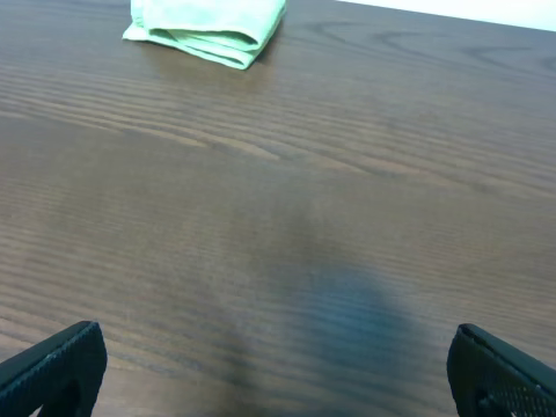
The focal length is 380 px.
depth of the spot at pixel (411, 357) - 0.215 m
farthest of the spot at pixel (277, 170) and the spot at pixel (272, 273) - the spot at pixel (277, 170)
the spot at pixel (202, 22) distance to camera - 0.389 m
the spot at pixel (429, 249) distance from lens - 0.264 m
